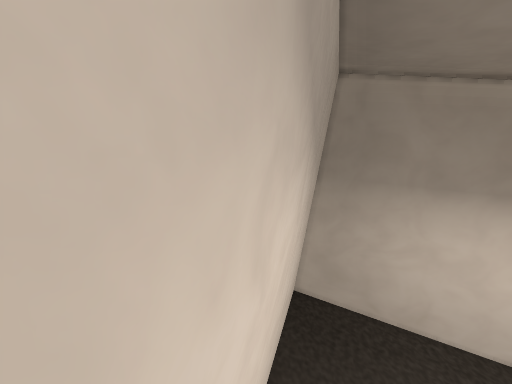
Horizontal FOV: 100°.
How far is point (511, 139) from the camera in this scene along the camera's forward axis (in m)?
1.67

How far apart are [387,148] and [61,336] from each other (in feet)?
7.62

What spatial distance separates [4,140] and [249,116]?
0.23 meters

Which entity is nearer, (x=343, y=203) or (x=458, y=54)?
(x=458, y=54)

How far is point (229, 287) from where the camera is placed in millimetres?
351

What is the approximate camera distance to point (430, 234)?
2.01 metres

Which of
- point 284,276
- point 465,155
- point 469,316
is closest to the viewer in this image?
point 284,276

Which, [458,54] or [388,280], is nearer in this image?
[458,54]

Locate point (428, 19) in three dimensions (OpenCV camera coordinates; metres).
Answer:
(0.784, -0.784, 0.972)

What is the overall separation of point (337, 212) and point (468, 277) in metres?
1.28

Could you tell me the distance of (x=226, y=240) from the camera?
297 millimetres

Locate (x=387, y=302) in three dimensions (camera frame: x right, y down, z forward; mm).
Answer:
(1418, 1191, 2304)

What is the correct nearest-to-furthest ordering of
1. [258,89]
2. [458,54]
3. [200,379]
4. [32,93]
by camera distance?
[32,93] → [258,89] → [200,379] → [458,54]

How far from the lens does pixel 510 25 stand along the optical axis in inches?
37.04

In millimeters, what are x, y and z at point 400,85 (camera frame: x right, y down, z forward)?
(1234, -910, 1825)

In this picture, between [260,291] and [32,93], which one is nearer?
[32,93]

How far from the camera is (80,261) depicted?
0.374ft

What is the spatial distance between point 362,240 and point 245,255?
86.61 inches

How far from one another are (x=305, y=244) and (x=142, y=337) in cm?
244.5

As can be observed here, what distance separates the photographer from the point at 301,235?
1.85m

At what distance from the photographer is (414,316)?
7.351ft

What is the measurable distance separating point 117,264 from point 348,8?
130.5cm

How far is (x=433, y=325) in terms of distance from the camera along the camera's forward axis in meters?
2.20
